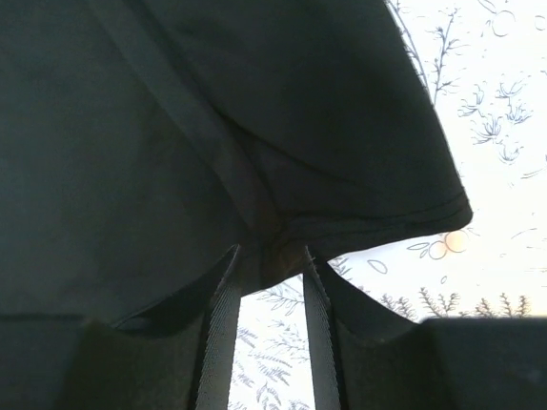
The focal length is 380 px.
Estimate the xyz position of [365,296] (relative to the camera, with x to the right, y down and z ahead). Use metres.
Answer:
(0.023, 0.023, 0.094)

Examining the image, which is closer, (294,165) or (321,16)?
(321,16)

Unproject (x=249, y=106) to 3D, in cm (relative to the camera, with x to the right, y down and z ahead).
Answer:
(-1.0, -4.2, 16.0)

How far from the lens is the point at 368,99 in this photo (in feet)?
0.505

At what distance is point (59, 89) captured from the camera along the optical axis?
0.533 feet

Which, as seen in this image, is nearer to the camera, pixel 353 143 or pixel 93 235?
pixel 353 143

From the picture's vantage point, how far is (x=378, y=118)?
0.513 feet

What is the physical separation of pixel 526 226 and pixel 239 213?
0.440ft

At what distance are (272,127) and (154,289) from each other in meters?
0.103

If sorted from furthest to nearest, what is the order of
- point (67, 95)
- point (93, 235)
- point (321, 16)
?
point (93, 235) → point (67, 95) → point (321, 16)

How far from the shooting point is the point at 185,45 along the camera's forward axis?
15.3cm

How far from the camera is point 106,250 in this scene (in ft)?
0.614

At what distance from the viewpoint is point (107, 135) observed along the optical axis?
0.169 meters

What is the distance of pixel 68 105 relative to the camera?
0.542 feet

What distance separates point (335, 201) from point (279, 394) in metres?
0.125

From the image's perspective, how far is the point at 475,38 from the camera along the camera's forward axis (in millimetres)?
145

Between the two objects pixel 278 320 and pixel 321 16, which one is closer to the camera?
pixel 321 16

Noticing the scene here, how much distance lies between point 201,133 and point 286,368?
139 mm

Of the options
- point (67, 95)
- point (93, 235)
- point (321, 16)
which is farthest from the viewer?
point (93, 235)

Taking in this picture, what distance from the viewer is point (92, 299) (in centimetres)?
20.1

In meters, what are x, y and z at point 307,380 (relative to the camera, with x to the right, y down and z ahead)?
(0.020, 0.101, 0.215)

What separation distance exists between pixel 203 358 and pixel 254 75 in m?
0.119

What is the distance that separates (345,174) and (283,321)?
87 mm
